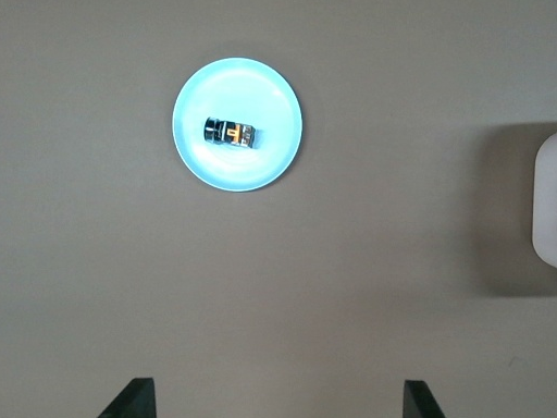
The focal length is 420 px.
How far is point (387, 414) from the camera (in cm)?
67.0
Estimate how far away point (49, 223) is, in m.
0.640
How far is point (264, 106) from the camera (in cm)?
60.7
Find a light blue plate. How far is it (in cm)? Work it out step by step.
Pixel: (233, 89)
Opposite edges: (237, 58), (237, 191)
Apparent size = 191 - 58 = 133 px
Physical size: about 18.6 cm
Distance = focal length * physical size / apparent size = 420 * 18.6 / 133 = 58.7 cm
